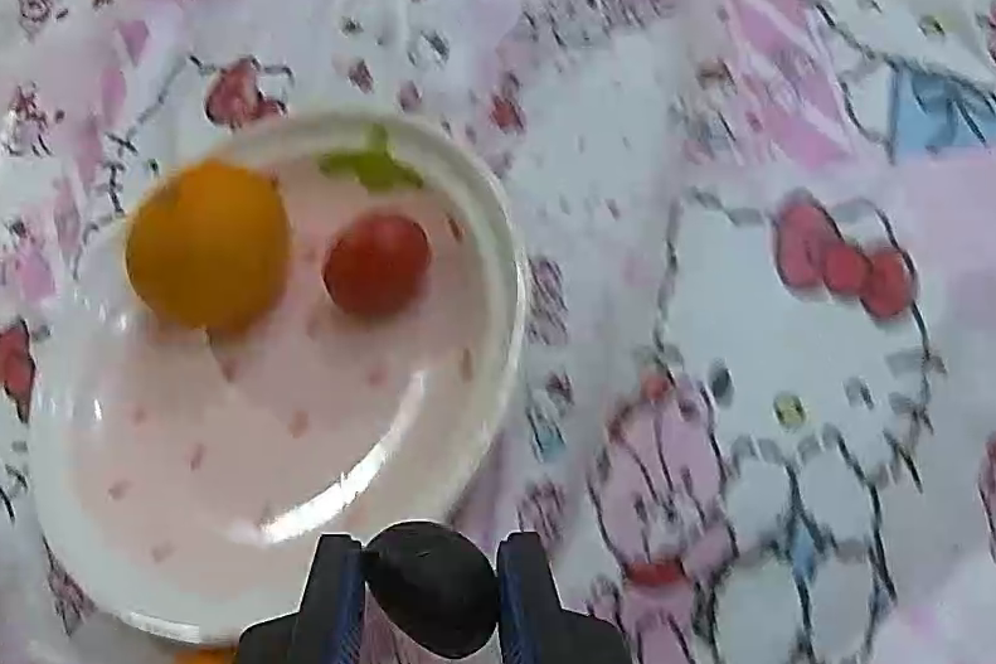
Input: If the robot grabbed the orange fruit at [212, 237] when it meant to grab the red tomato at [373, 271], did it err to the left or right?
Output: Left.
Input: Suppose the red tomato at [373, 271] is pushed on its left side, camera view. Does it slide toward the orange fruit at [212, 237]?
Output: No.
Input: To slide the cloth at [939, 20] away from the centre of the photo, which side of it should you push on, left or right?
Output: Left.
